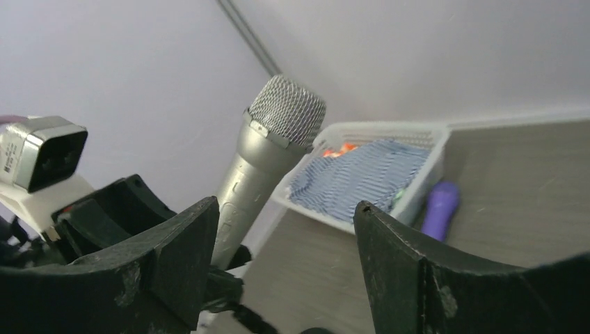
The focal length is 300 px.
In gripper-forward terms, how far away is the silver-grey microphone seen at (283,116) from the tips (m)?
0.05 metres
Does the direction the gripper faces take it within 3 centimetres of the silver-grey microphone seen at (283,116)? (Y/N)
Y
